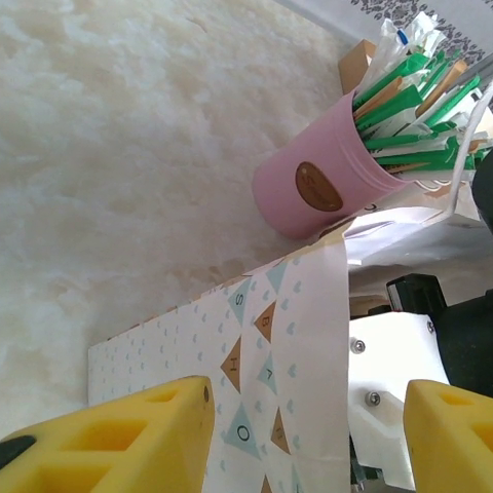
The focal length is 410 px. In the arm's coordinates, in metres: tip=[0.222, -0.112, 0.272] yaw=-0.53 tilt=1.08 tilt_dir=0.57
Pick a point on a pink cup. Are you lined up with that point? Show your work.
Pink cup: pixel (324, 177)
Going straight down, the gripper lands at: (63, 426)
Offset right in the image ≈ 0.147 m
Offset up in the image ≈ 0.216 m
Image right, in the arm's axes = (cos(yaw), sin(yaw)) = (cos(-0.53), sin(-0.53)) = (0.863, -0.506)
Image up, in the arm's axes = (-sin(yaw), cos(yaw)) = (0.506, 0.863)
Move = offset right × image right + offset up × image up = 0.147 × (0.863, -0.506) + 0.216 × (0.506, 0.863) = (0.236, 0.112) m
New position = tip + move = (0.222, -0.112) + (0.236, 0.112) = (0.458, 0.000) m
Distance to move = √(0.236² + 0.112²) = 0.261 m
Lined up (within 0.02 m)? 0.261 ≥ 0.02, so no
